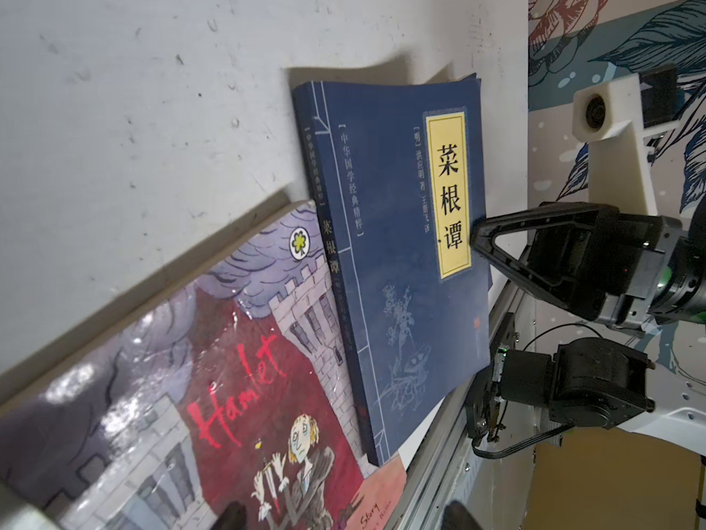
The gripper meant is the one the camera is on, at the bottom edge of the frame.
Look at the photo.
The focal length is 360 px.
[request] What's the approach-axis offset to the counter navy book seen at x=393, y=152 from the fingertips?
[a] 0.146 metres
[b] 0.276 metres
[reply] [a]
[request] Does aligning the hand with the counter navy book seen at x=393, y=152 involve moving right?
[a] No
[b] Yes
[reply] [b]
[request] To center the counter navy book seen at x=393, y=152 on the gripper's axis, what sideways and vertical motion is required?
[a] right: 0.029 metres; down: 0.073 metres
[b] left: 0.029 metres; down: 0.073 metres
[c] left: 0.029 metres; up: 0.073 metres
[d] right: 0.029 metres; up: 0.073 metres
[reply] [d]
